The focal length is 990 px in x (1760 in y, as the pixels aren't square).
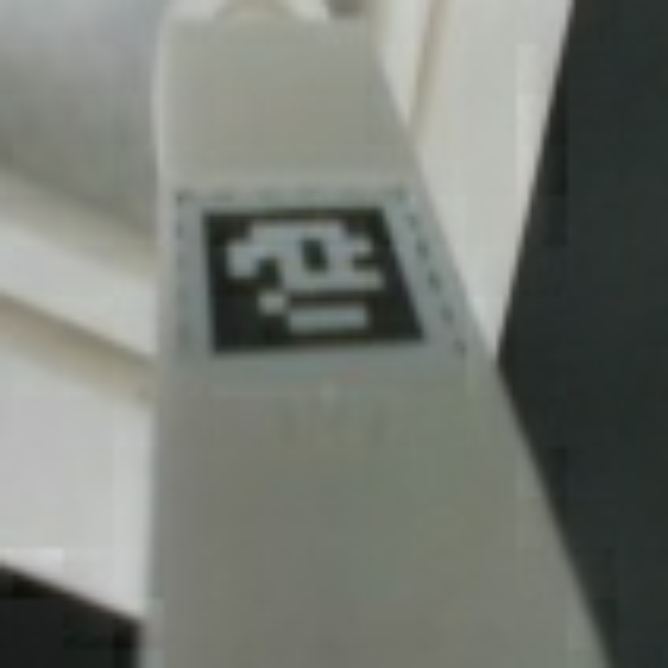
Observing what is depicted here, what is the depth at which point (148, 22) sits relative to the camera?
0.607 feet

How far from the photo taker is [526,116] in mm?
175

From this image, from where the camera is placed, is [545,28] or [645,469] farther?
[645,469]

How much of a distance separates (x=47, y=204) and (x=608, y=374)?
0.392ft

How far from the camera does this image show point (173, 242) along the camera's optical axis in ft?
0.318

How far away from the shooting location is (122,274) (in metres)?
0.164

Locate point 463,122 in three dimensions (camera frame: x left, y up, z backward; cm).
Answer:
(-2.2, 2.1, -17.4)

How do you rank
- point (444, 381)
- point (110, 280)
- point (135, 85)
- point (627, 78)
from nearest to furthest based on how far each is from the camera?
point (444, 381)
point (110, 280)
point (135, 85)
point (627, 78)

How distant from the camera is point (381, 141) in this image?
113mm

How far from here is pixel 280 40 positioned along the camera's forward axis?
0.129 meters

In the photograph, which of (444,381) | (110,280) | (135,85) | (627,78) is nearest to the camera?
(444,381)

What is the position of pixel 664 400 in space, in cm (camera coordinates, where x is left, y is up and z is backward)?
(-7.2, -0.8, -22.2)

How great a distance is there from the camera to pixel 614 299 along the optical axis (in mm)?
216

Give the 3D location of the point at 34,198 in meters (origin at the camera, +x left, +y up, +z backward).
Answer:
(0.054, 0.014, -0.175)

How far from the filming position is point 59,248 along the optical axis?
0.527 ft

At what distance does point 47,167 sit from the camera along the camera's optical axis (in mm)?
183

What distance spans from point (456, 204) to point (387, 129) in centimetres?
6.3

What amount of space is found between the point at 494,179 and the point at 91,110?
2.94 inches

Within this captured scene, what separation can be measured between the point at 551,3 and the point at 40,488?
99mm

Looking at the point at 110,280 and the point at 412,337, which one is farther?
the point at 110,280
